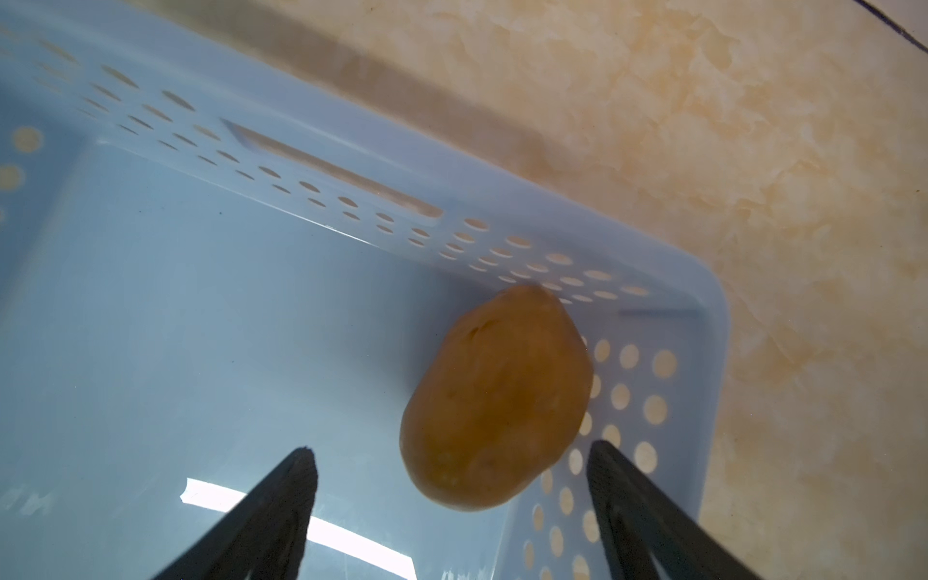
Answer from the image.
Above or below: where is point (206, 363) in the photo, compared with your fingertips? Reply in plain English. Point (206, 363) appears above the fingertips in the photo.
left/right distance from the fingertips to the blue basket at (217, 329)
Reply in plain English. 0.10 meters to the left.
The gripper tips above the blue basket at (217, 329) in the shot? No.
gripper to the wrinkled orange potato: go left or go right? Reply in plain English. My answer: right.
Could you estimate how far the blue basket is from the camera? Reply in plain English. Close to 0.14 meters.
